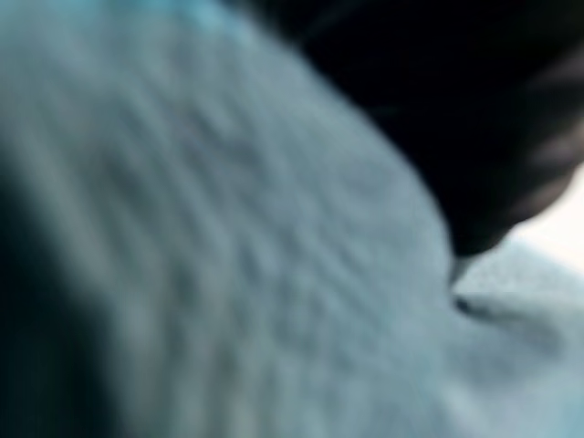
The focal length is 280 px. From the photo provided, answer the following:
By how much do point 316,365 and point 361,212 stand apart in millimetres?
42

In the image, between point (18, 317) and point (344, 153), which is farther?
point (344, 153)

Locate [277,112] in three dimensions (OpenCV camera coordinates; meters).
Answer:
(-0.004, -0.026, 0.061)

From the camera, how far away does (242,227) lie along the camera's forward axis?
75mm

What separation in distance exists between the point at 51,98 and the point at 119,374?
5.0 centimetres

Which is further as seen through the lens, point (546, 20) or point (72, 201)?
point (546, 20)

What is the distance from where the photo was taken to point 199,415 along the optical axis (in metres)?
0.062

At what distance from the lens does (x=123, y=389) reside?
0.182 feet

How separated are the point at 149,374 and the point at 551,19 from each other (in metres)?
0.125

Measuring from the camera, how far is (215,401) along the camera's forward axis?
64 mm

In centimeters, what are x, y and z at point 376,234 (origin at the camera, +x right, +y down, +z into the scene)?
(1.8, 0.0, 6.3)

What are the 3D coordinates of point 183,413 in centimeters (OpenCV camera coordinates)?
(-2.4, 3.8, 6.0)

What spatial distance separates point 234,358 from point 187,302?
27mm

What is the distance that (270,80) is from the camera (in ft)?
0.205

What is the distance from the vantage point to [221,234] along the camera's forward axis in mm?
72

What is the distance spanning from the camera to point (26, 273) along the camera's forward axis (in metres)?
0.037

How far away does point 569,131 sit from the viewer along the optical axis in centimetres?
7.2

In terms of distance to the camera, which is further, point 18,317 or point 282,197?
point 282,197

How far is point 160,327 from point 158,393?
2.4 centimetres

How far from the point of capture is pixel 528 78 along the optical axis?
0.075 m

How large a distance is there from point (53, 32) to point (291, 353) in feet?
0.257
